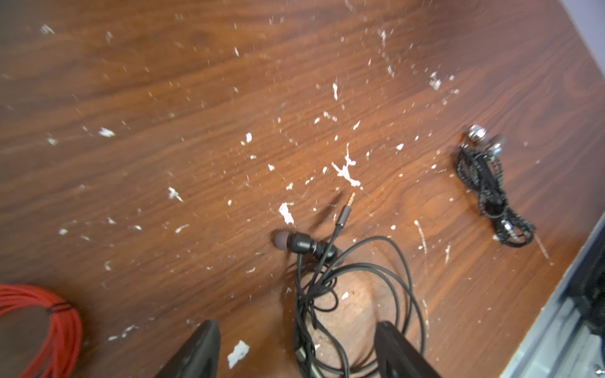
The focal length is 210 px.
Estimate the true distance between the loose black earphone coil at x=303, y=243 and the surface at x=509, y=321.
1: 20.5 centimeters
2: 31.4 centimeters
3: 48.2 centimeters
4: 73.9 centimeters
Answer:
1
Can you tell how much farther the camera is from the surface at x=509, y=321 than from the surface at x=164, y=169?
1: 3.4 centimeters
2: 6.0 centimeters
Answer:
2
Next, the distance between the surface at x=164, y=169 and the surface at x=464, y=356.
1: 75.9 centimeters
2: 36.2 centimeters
3: 52.4 centimeters
4: 25.0 centimeters
Answer:
4
